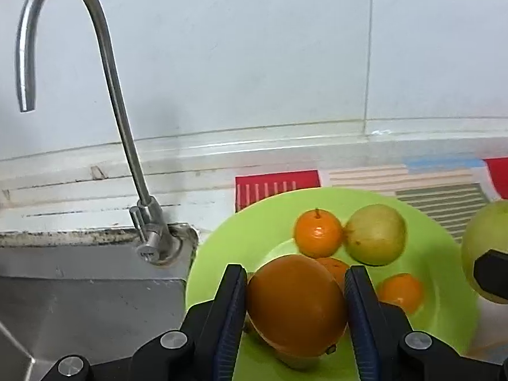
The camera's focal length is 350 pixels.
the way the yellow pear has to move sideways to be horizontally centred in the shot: left.
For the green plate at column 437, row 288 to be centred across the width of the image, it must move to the left.
